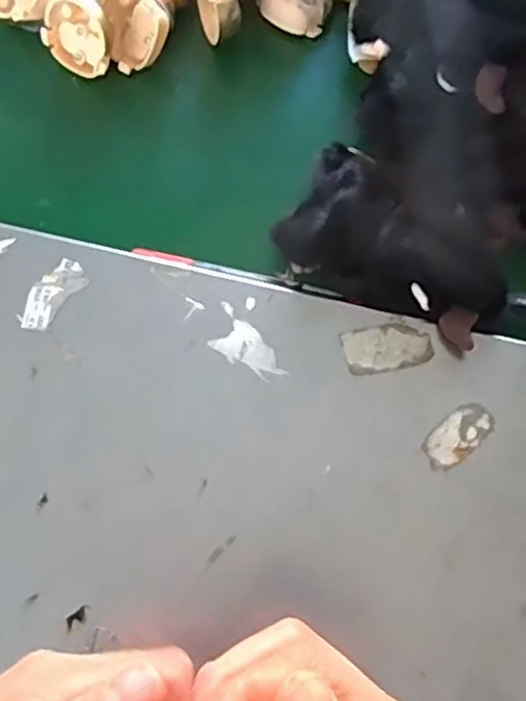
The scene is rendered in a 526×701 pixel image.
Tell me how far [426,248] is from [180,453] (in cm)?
17.7

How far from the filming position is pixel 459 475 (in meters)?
0.355

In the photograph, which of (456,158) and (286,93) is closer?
(456,158)

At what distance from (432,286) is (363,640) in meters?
0.192

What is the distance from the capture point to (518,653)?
1.064 ft

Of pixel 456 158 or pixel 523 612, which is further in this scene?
pixel 456 158

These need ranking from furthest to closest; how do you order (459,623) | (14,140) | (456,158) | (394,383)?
(14,140) → (456,158) → (394,383) → (459,623)

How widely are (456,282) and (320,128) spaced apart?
6.16 inches

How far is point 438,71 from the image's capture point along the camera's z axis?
1.332 ft

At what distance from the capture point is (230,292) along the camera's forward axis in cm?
39.2

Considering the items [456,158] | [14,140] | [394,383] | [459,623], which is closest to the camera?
[459,623]

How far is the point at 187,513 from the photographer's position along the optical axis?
1.156 feet

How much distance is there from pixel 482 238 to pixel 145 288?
201 mm

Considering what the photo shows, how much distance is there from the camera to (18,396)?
374mm

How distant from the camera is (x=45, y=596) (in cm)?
34.1

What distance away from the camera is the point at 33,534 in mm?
350

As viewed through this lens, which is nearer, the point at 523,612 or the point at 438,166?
the point at 523,612

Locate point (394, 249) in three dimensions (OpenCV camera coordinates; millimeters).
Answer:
(73, -56, 379)

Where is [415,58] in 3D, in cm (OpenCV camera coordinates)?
(9.2, -17.5, 41.5)

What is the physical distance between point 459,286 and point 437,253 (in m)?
0.022

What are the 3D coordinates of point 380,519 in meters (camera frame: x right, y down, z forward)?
(0.061, 0.088, 0.348)

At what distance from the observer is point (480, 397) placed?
14.53 inches

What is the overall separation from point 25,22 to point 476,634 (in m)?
0.471
